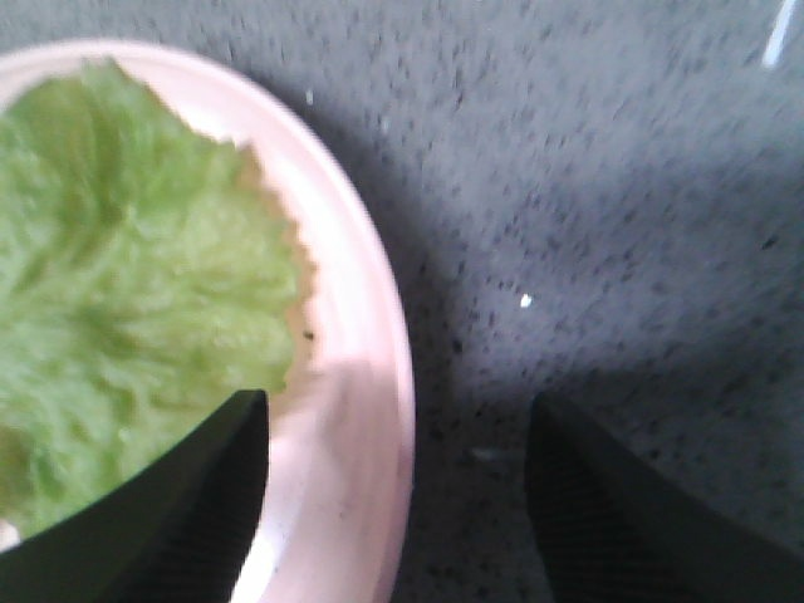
**Please estimate how far the lettuce leaf at (127, 289) lies ahead of the gripper tips along its pointing axis. Measure in cm. Leave out the unit.**
4.3

**how far to strafe and how far to raise or lower to aim at the lettuce leaf at (127, 289)
Measure in cm. Leave out the unit. Positive means right and up.**
[-6.7, 1.4]

